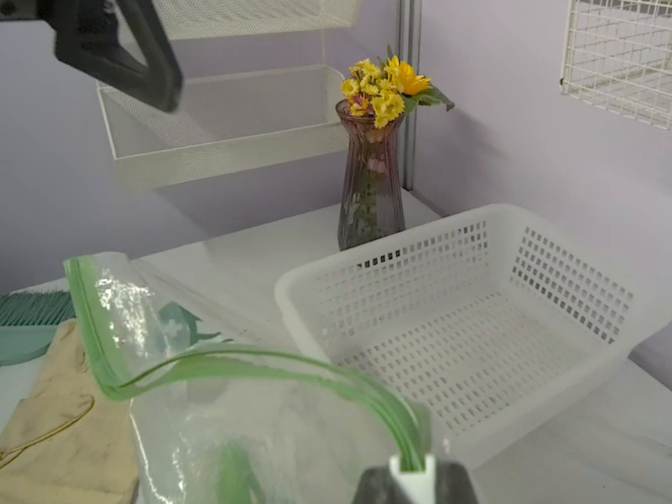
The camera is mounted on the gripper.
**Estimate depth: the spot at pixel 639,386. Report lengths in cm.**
53.0 cm.

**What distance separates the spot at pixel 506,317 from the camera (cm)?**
62.7 cm.

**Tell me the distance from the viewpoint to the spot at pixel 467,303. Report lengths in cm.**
65.6 cm.

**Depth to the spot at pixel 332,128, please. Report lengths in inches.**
28.2 in.

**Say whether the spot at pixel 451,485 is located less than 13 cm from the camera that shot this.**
Yes.

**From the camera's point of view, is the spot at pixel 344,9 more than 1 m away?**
No.

